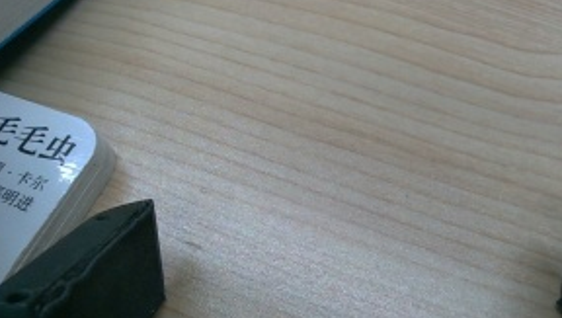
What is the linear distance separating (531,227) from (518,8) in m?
0.078

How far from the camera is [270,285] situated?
9.8 cm

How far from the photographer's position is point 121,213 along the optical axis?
8.3 cm

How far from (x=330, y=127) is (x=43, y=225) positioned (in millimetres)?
74

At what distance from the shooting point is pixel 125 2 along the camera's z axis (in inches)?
6.00

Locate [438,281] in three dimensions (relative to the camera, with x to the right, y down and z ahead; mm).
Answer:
(37, 29, 95)

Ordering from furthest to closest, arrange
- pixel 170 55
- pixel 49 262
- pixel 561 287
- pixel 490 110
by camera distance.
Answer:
pixel 170 55
pixel 490 110
pixel 561 287
pixel 49 262

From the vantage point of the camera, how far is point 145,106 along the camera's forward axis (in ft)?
0.423

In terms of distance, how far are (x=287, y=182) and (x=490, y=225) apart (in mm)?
53

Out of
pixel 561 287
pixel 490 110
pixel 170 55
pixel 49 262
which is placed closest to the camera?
pixel 49 262

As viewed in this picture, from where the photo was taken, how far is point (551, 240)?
0.317 feet

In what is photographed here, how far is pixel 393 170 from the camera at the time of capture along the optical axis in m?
0.111

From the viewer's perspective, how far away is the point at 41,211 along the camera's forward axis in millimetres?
101

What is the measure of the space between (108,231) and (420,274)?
0.068 metres

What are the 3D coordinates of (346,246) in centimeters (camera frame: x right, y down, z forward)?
(1.6, 2.2, 10.1)

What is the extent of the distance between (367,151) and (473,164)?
28 millimetres

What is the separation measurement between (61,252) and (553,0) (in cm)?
15.9

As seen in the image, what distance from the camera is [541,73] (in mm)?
123

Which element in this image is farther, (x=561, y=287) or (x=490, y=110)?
(x=490, y=110)

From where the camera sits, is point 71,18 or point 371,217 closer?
point 371,217

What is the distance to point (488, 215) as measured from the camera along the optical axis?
0.102 meters

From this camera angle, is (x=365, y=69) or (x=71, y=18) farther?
(x=71, y=18)

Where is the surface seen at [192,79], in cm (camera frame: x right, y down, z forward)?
(-2.6, -2.4, 13.3)
